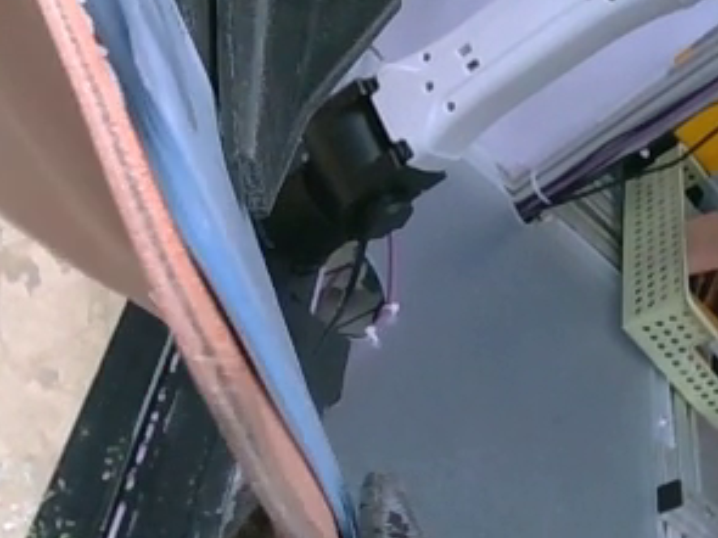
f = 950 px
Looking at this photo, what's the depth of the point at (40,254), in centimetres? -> 56 cm
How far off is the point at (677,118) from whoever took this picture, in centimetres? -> 88 cm
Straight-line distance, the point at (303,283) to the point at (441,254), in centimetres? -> 19 cm
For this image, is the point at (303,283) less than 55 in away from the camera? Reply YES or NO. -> YES
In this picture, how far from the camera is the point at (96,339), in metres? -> 0.56 m
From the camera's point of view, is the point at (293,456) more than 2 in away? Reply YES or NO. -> YES
